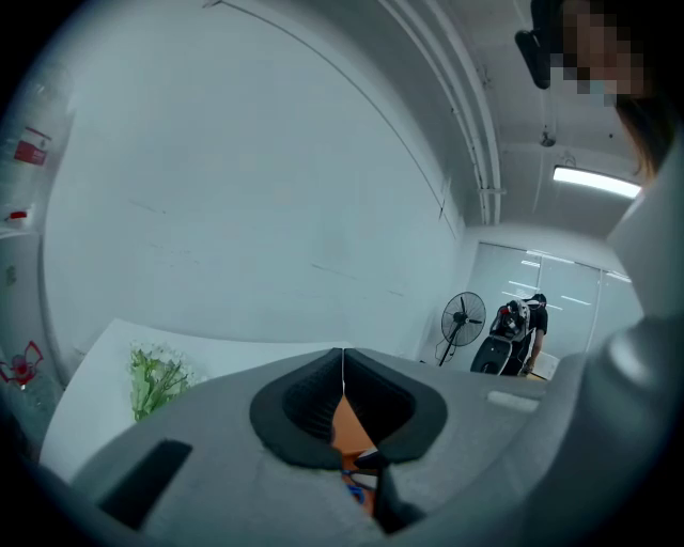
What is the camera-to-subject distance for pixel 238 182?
0.47m

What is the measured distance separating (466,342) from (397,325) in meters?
1.46

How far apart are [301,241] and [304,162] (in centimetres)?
34.8

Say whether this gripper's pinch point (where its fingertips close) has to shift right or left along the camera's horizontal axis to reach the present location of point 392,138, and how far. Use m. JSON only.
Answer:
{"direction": "right", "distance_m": 0.336}

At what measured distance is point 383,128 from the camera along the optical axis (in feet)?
2.72

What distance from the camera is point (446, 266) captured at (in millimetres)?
2060

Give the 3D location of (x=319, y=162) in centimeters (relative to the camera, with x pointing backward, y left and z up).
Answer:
(-64.9, 10.8, 49.3)

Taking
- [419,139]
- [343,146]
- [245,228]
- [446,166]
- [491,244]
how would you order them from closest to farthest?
1. [245,228]
2. [343,146]
3. [419,139]
4. [446,166]
5. [491,244]

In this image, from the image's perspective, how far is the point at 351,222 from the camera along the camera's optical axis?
847 mm

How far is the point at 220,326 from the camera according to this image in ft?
1.76

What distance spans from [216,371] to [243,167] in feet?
2.11

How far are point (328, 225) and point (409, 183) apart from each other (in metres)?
0.84

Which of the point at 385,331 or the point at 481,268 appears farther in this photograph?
the point at 481,268

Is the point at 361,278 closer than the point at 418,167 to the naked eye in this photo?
Yes

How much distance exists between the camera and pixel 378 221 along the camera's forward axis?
983 mm

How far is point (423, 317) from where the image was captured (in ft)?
6.34

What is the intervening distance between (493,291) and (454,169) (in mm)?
1948

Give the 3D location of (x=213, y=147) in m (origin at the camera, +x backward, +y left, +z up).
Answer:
(-0.379, 0.442, 0.422)

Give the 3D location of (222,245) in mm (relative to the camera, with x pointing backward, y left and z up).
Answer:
(-494, 427, 93)

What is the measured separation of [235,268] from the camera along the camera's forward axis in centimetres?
54.2

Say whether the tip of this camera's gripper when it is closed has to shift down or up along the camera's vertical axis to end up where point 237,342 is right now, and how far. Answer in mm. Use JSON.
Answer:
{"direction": "down", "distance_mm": 174}

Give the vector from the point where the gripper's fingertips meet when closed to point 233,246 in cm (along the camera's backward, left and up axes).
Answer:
(-41.0, 40.6, 14.5)

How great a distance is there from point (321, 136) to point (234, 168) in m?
0.42

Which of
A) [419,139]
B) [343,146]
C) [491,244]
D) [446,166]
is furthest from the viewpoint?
[491,244]

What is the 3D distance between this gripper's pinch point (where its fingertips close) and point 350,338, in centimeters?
103.0

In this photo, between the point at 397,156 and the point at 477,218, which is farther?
the point at 477,218

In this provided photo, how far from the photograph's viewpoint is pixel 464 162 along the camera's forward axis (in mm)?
2038
